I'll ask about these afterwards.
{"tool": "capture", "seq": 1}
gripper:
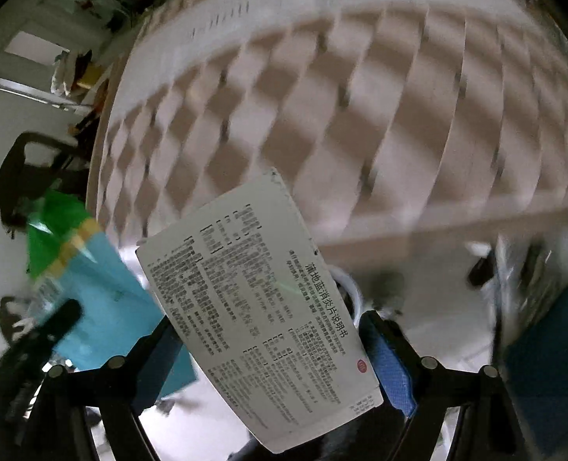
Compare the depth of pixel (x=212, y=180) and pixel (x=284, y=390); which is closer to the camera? Pixel (x=284, y=390).
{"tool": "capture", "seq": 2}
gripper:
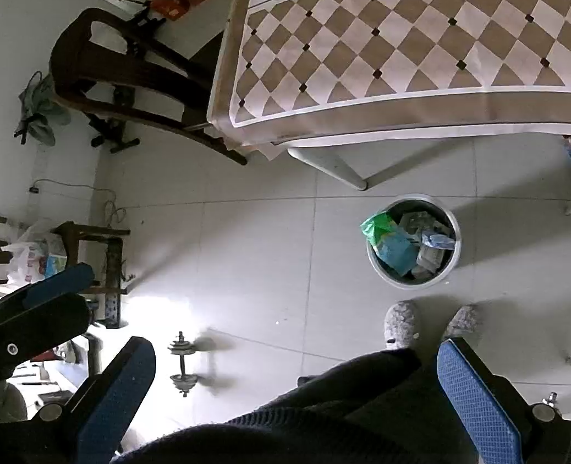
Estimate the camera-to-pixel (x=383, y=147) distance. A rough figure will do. Around 120 centimeters.
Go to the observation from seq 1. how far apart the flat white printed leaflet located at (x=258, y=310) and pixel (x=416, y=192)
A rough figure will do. Around 14 centimeters.
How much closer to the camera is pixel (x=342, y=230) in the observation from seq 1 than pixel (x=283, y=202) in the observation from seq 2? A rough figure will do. 124 centimeters.
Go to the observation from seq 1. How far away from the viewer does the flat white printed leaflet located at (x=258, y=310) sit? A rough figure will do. Around 9 centimeters.
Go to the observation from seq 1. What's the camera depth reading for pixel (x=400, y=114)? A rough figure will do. Around 16 centimeters.
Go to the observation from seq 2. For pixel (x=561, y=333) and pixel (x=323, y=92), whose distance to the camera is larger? Pixel (x=561, y=333).
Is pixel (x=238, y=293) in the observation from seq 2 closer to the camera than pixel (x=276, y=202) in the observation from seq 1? No.
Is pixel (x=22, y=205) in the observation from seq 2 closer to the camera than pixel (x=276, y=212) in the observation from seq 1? No.
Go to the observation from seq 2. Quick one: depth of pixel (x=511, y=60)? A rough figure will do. Around 34 centimeters.
